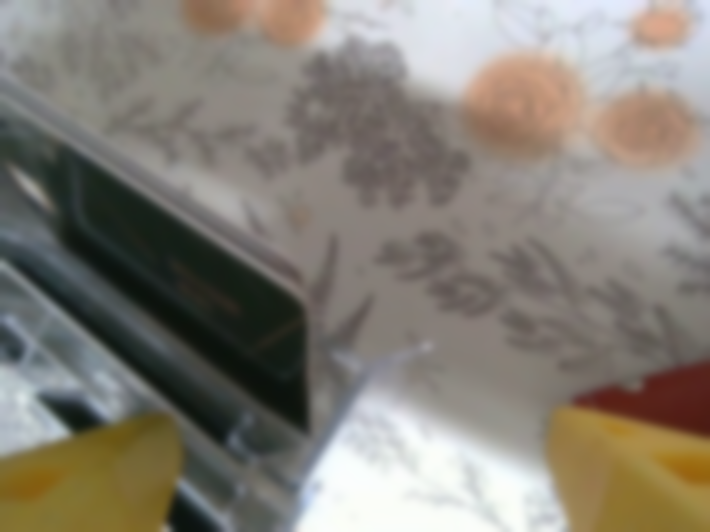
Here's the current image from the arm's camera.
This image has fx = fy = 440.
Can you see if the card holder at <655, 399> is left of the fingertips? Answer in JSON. {"answer": false}
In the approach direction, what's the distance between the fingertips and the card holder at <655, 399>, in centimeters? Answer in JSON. {"answer_cm": 3.1}
